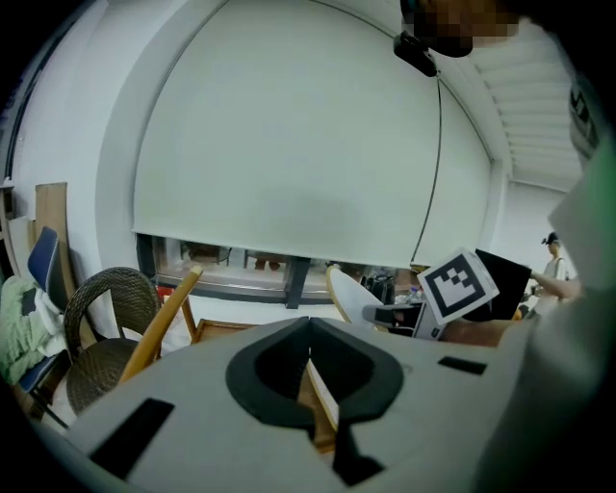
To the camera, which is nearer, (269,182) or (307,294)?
(269,182)

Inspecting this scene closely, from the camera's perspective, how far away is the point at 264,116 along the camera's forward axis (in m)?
0.48

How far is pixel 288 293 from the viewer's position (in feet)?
2.71

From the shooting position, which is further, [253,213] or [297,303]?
[297,303]

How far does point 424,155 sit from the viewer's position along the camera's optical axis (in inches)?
29.01

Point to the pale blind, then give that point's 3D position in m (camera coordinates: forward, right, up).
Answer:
(308, 164), at (0.593, 0.005, 0.358)

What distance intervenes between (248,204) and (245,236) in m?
0.14

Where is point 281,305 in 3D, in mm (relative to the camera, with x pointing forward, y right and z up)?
(850, -159, -374)

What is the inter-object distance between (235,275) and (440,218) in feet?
5.47

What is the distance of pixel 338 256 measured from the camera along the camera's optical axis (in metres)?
0.77

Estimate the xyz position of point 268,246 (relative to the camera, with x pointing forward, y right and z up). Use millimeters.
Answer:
(654, -181, -9)

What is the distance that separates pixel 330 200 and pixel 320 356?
655 mm

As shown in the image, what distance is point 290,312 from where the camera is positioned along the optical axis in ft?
2.69

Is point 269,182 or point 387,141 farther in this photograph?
point 387,141

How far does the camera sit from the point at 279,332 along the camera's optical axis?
3.12 inches

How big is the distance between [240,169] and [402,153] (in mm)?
895

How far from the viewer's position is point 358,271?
46.80 inches

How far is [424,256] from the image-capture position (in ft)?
3.31
